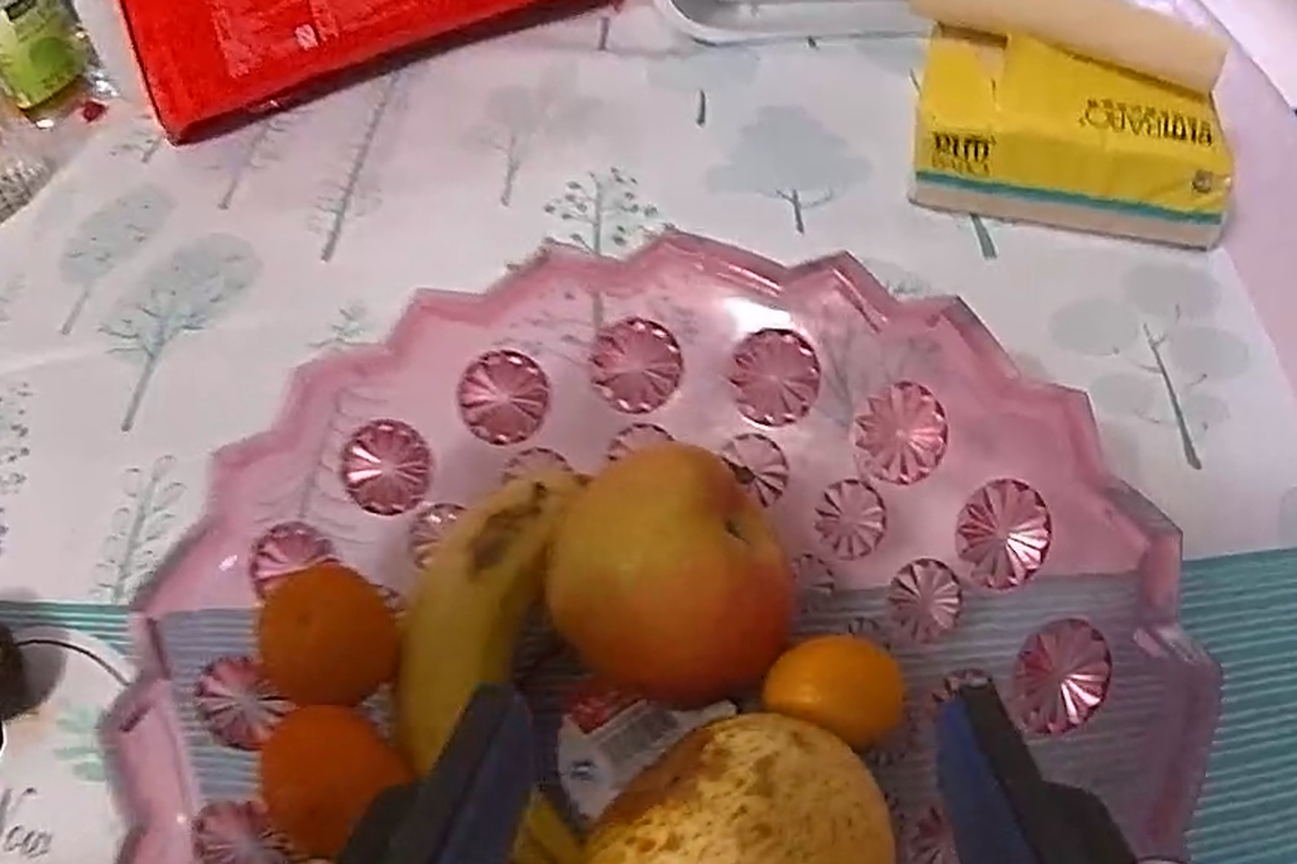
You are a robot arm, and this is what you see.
After mirroring the image left-to-right, would the apple seen at <666, 573> sit to the left or right of the yellow tissue pack seen at <1066, 107>?
A) right B) left
A
Suppose someone stood far beyond both objects, looking straight back toward the camera. Which would be farther from them, the apple seen at <666, 573> or the yellow tissue pack seen at <1066, 107>?
A) the apple B) the yellow tissue pack
A
Treating the picture as a map oriented with north at the top, which is further south: the apple seen at <666, 573> or the yellow tissue pack seen at <1066, 107>?
A) the apple B) the yellow tissue pack
A
In this frame rotated by 180 degrees, is the apple seen at <666, 573> to the left or right of the yellow tissue pack seen at <1066, 107>?
A) right B) left
A
